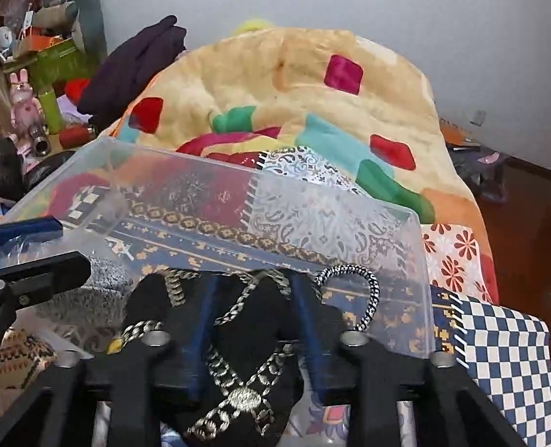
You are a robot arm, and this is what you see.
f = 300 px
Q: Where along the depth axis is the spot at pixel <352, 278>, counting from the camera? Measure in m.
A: 0.241 meters
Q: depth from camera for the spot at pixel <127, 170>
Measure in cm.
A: 23.2 centimeters
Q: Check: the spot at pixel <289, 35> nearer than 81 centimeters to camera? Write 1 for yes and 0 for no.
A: 1
